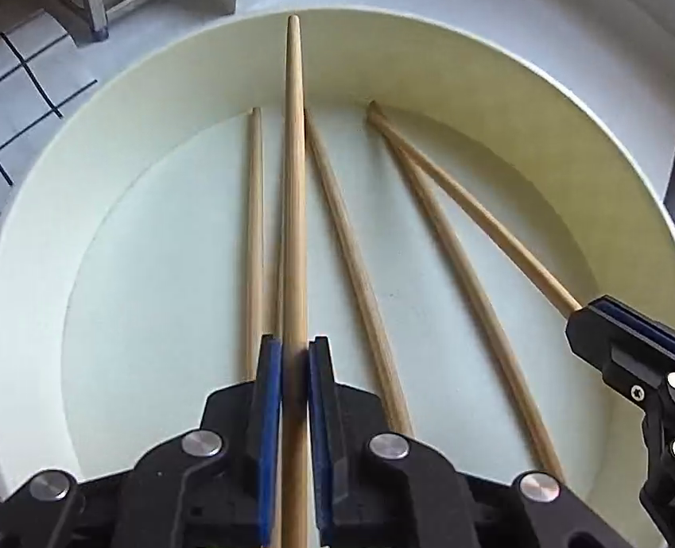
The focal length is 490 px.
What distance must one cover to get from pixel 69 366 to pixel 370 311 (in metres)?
0.127

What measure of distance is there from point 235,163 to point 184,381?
104 millimetres

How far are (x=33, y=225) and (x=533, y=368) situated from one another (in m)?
0.220

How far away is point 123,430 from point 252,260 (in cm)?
8.9

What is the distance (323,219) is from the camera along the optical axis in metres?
0.220

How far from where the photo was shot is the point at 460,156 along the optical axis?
0.827ft

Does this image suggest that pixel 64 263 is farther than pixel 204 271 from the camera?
No

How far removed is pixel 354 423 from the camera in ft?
0.294

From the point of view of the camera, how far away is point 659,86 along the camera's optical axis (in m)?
0.380

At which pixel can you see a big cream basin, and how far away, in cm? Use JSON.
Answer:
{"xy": [17, 268], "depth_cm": 13.8}

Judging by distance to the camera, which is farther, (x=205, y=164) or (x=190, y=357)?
(x=205, y=164)

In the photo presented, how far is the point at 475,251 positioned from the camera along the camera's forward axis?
0.762 ft

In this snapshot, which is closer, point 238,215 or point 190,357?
point 190,357

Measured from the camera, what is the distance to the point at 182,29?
28.2 centimetres

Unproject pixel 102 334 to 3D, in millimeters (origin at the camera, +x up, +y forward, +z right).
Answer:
(-26, 181, -95)

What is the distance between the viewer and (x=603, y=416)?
0.213 m

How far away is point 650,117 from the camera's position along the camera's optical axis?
356 mm

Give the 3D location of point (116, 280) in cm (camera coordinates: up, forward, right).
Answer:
(-0.4, 19.0, -9.2)
